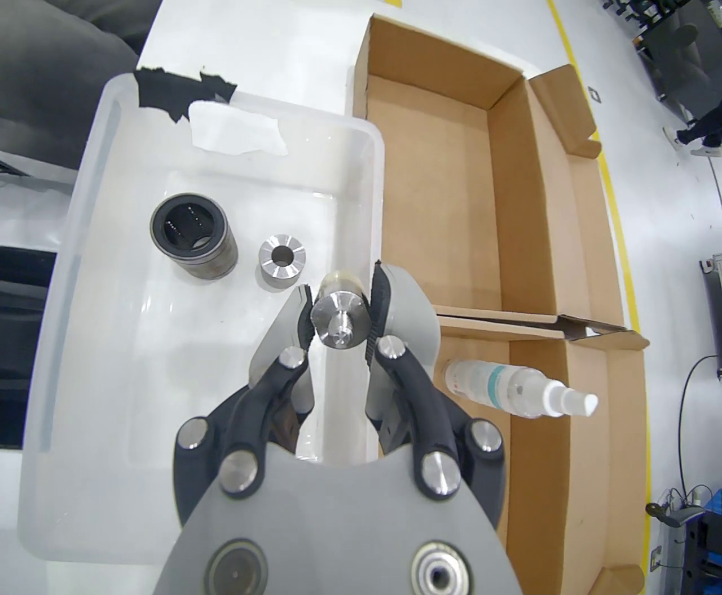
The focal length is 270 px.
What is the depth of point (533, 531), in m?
0.261
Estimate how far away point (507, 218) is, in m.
0.343
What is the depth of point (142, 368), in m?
0.225
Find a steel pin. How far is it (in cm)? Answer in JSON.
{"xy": [338, 327], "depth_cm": 10.6}
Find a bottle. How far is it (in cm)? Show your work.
Location: (507, 386)
Edge pixels: (445, 370), (594, 411)
Apparent span = √((594 - 445)² + (411 - 370)²) = 155 px
Real span ≈ 13.5 cm
Depth = focal length × real span / apparent span = 270 × 13.5 / 155 = 23.5 cm
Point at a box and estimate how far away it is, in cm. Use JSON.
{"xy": [564, 479], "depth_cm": 24.6}
